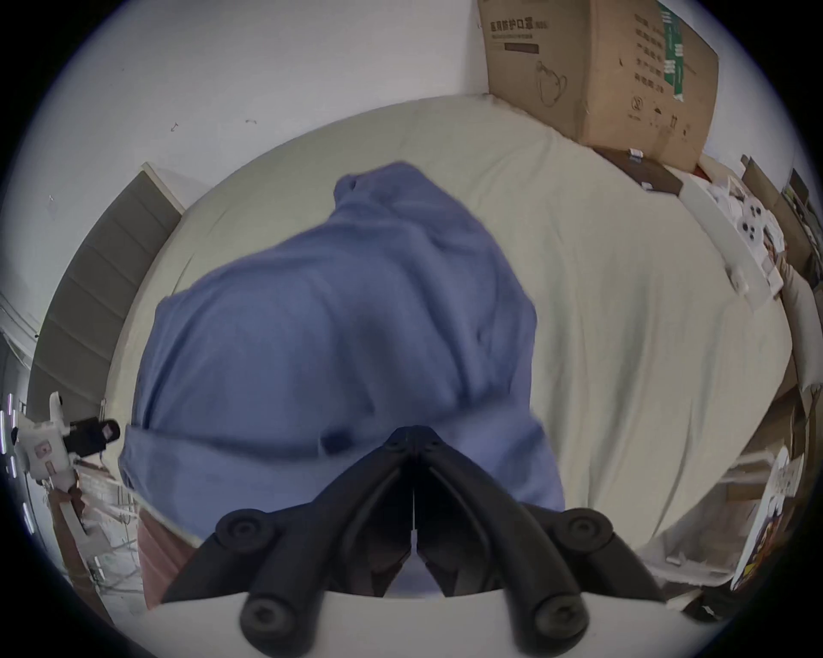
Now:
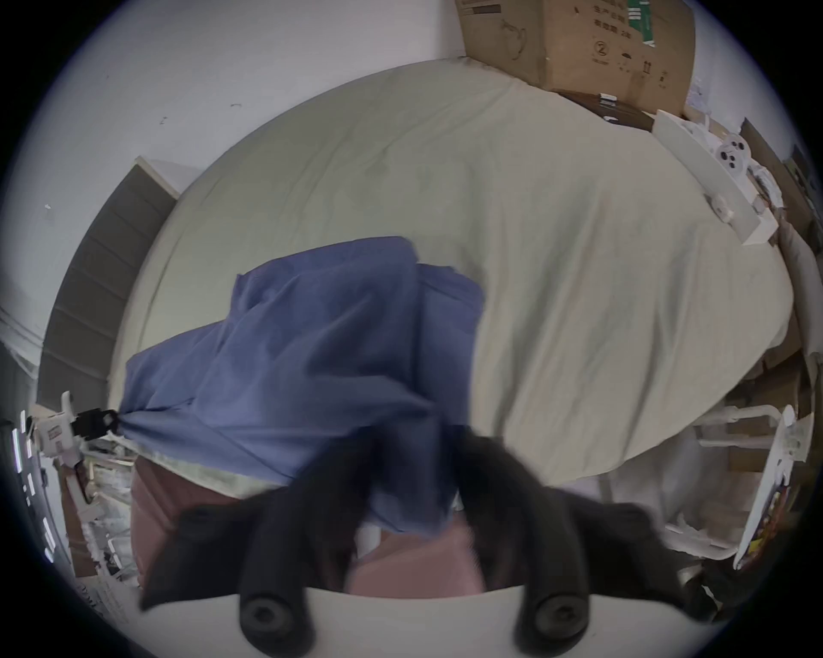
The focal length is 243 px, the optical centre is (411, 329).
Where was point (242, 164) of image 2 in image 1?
[258, 192]
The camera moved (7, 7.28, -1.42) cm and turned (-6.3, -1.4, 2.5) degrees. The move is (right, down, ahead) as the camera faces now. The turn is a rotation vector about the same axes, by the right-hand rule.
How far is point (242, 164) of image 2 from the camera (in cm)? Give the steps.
In image 1: (258, 192)
Lens distortion: too large to triangulate
Depth ≈ 45.0 cm
